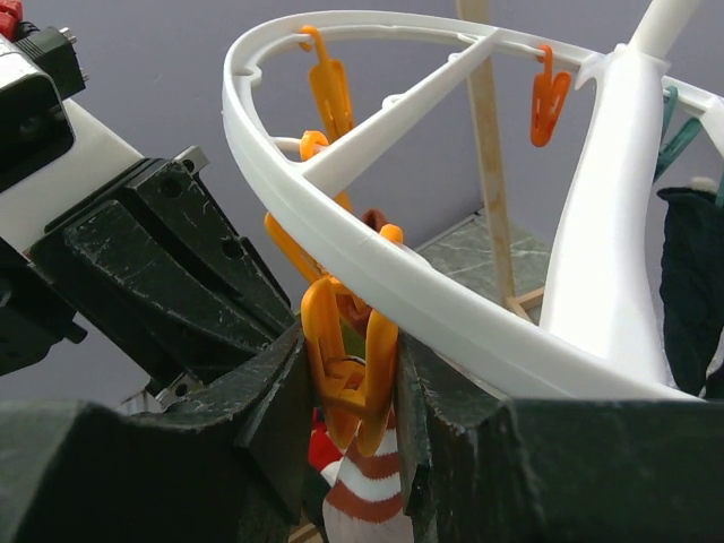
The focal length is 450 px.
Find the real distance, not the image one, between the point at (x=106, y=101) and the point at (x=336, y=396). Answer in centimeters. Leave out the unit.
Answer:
59.6
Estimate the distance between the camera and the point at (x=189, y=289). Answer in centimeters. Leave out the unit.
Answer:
16.8
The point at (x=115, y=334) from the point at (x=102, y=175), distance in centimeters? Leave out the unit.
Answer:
6.3
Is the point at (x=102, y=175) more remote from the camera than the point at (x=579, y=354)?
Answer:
yes
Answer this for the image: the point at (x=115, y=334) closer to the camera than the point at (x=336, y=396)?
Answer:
no
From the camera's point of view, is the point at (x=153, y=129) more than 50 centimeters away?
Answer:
yes
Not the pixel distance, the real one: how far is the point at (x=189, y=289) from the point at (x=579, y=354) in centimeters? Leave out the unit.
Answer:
13.6
